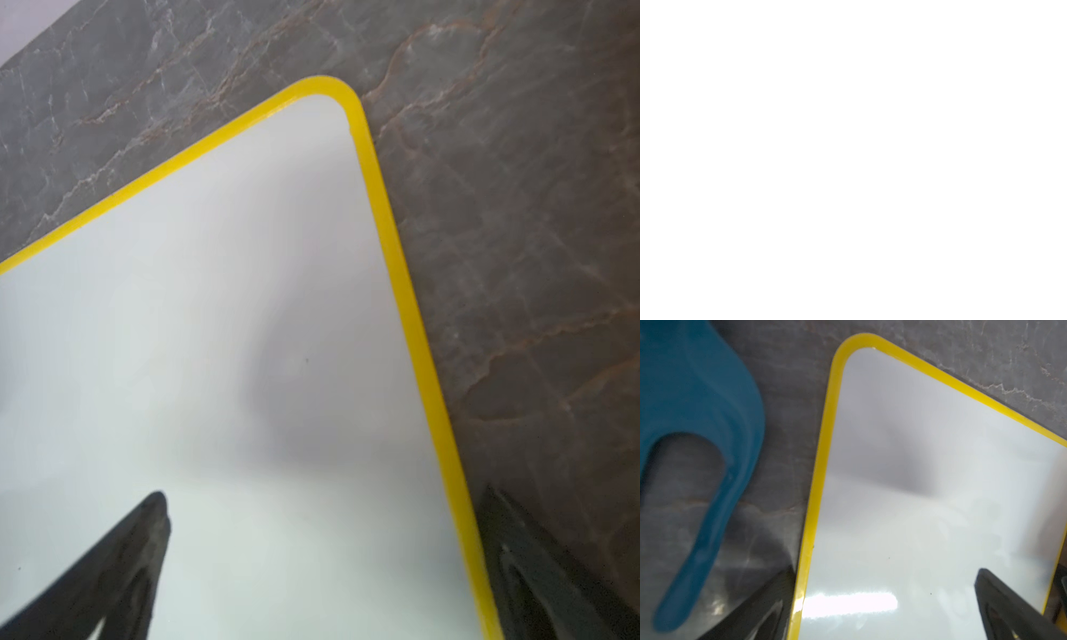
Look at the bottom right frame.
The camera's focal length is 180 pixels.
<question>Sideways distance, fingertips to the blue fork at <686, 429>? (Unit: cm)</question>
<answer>Roughly 7.1 centimeters to the left for the blue fork at <686, 429>.</answer>
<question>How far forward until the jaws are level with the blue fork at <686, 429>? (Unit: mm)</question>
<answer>That'd be 6 millimeters.</answer>
